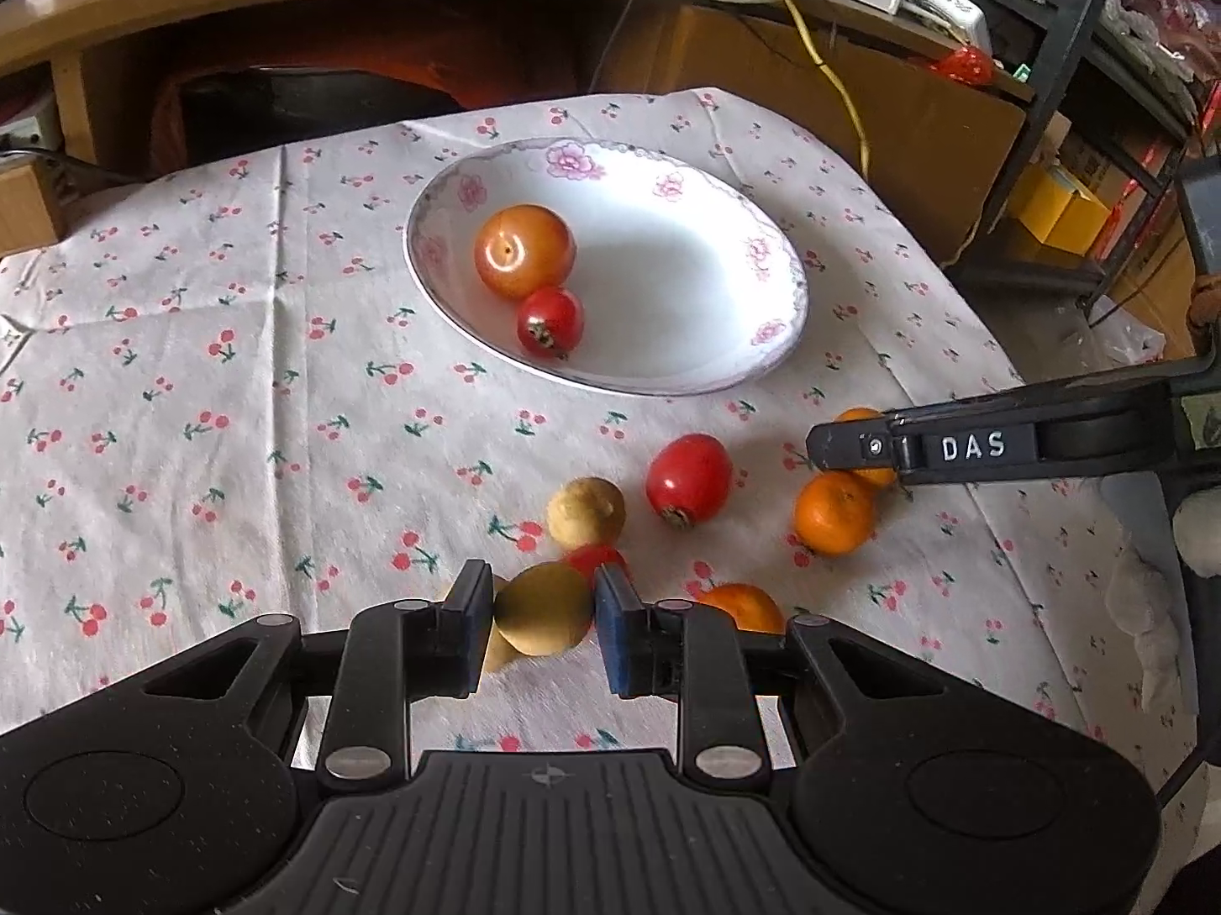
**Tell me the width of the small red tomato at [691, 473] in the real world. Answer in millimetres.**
Looks like 34 mm.

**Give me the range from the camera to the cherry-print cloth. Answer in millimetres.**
That's 228 mm.

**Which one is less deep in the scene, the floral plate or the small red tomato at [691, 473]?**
Closer: the small red tomato

